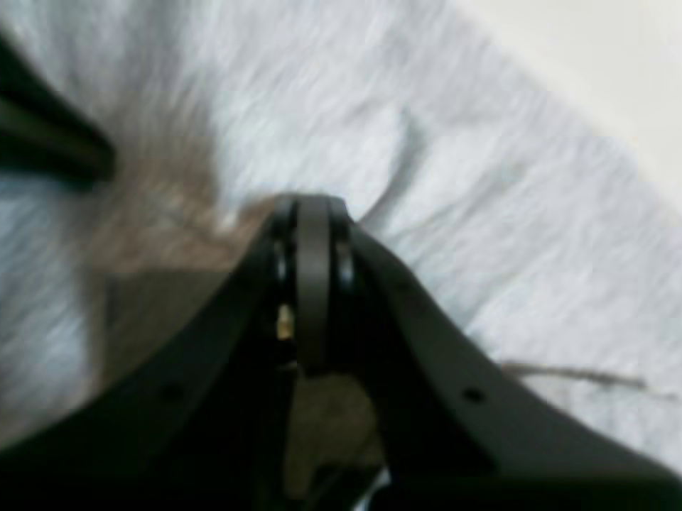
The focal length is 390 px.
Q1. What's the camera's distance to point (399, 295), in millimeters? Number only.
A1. 81

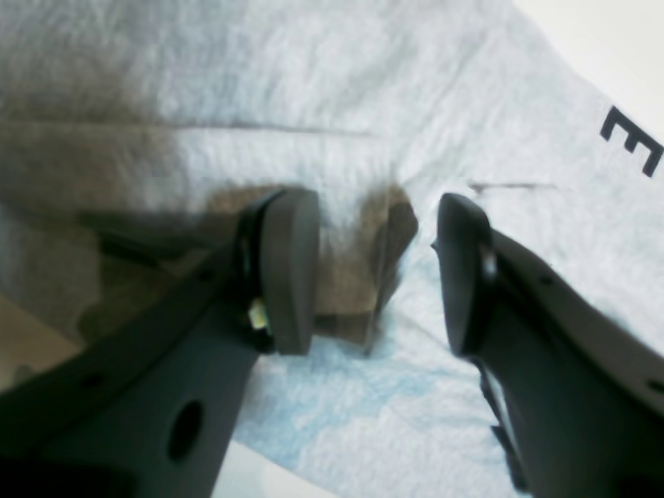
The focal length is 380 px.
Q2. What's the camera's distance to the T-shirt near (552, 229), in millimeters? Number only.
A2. 166

